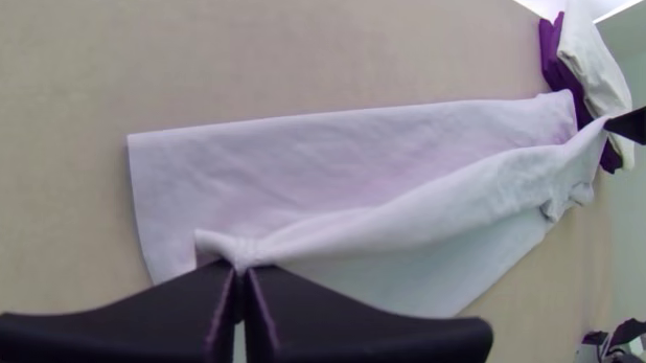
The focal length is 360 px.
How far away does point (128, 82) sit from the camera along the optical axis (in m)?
0.204

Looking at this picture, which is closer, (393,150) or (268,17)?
(268,17)

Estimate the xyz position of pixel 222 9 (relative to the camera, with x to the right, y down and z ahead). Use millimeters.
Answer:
(-72, -132, 245)

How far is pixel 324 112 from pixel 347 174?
5.0cm

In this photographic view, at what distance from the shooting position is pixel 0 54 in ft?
0.515

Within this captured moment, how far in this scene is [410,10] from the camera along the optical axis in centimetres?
35.7

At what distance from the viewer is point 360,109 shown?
295 mm

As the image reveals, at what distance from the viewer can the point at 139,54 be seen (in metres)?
0.209

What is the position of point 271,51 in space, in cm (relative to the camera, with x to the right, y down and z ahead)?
(-3.7, -9.9, 26.1)

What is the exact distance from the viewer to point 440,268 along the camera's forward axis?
0.952 ft

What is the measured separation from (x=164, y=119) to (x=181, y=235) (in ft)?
0.249

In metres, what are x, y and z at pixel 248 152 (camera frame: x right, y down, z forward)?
(-0.050, -0.020, 0.239)

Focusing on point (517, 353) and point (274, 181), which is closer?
point (274, 181)

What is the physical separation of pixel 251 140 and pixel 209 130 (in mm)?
30

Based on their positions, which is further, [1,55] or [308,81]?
[308,81]

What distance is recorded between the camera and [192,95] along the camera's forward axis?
22.5 centimetres

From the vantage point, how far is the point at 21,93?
0.540 ft

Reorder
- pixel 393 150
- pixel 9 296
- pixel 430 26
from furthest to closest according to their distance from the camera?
pixel 430 26, pixel 393 150, pixel 9 296

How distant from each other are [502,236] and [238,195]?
274mm

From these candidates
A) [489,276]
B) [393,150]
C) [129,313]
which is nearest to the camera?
[129,313]

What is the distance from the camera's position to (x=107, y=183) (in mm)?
190

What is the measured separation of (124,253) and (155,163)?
6.0 cm
